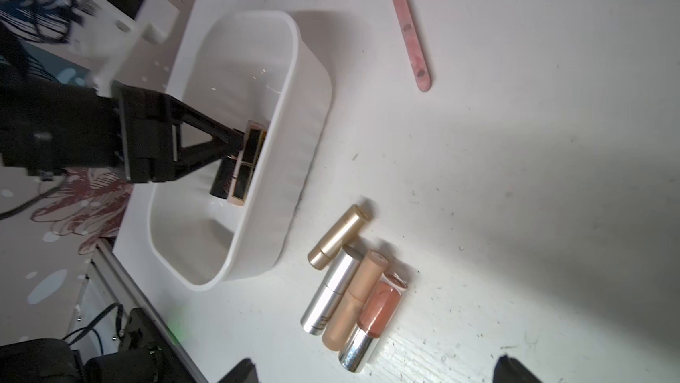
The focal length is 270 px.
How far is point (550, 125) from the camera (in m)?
0.18
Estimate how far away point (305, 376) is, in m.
0.25
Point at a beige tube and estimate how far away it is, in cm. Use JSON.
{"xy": [376, 263], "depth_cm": 21.2}
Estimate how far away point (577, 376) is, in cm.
16.0
